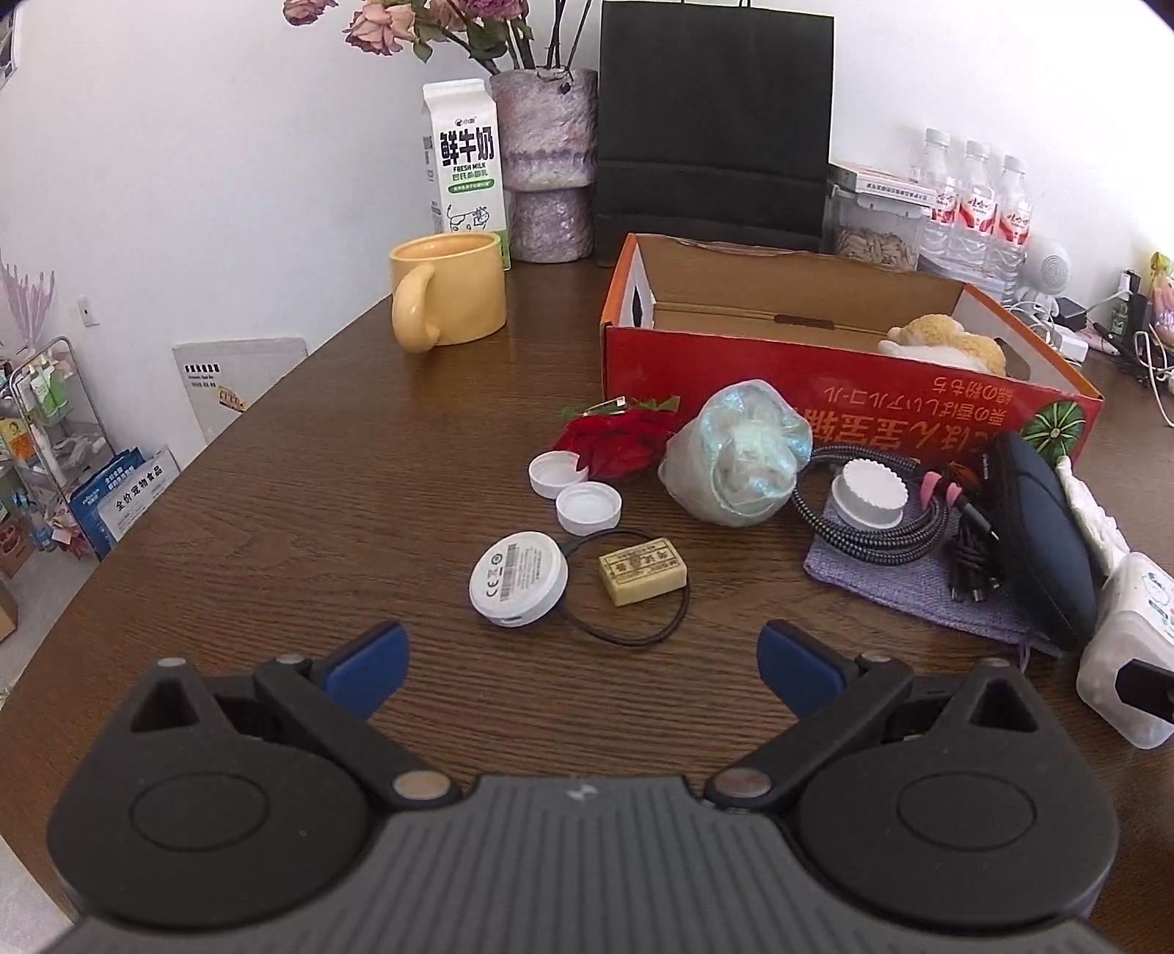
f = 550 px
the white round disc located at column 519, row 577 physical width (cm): 4.1
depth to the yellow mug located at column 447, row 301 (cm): 40.2
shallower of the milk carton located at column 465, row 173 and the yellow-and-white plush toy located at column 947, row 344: yellow-and-white plush toy
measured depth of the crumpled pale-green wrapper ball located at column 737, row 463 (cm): 21.7
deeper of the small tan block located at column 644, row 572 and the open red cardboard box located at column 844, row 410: open red cardboard box
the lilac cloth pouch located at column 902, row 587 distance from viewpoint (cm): 21.2
